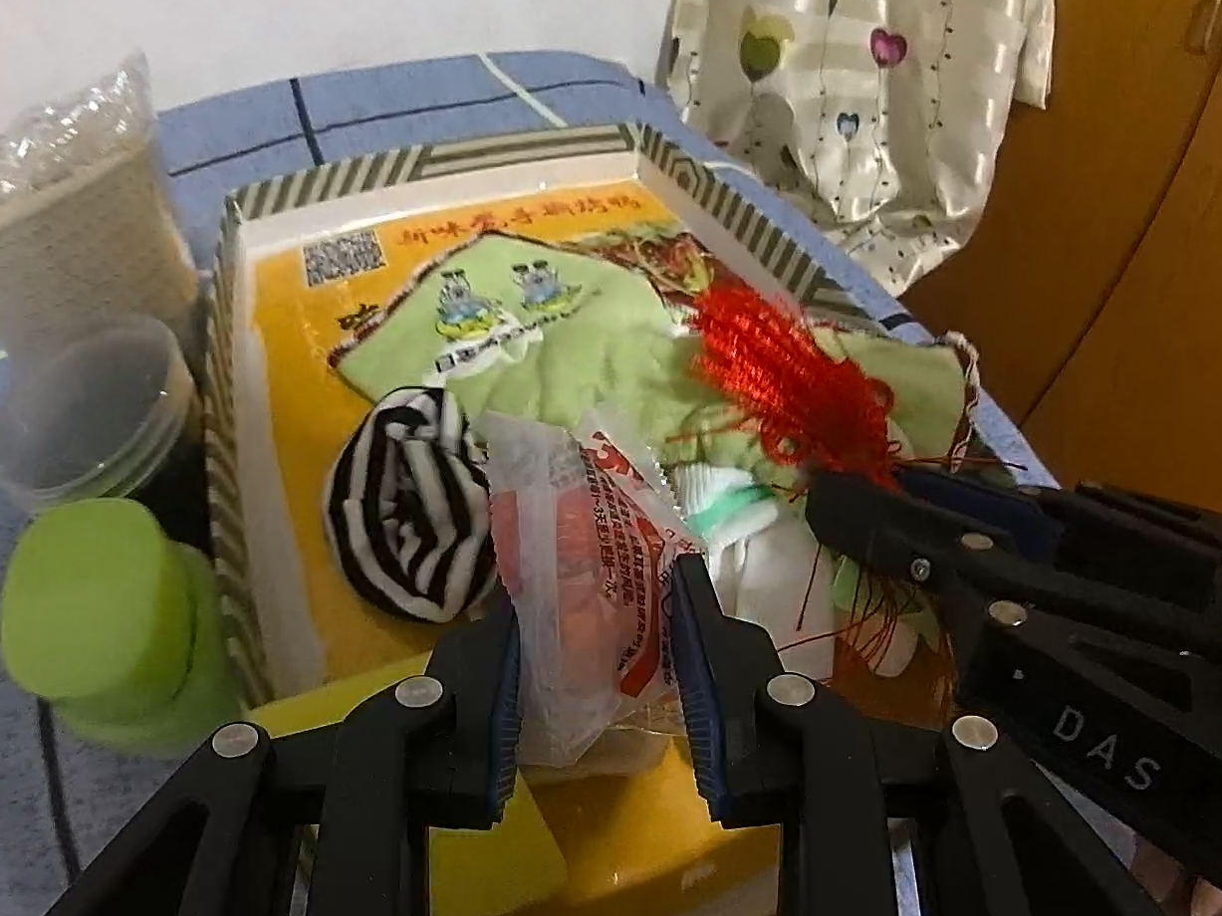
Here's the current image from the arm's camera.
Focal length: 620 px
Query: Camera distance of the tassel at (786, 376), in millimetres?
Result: 153 millimetres
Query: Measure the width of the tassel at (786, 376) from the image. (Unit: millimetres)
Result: 29 millimetres
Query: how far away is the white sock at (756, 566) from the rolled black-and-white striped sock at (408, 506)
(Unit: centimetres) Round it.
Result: 9 centimetres
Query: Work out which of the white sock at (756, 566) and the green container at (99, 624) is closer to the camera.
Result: the green container
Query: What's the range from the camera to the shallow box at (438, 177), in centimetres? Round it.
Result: 29 centimetres
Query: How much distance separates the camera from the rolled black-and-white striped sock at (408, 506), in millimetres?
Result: 155 millimetres
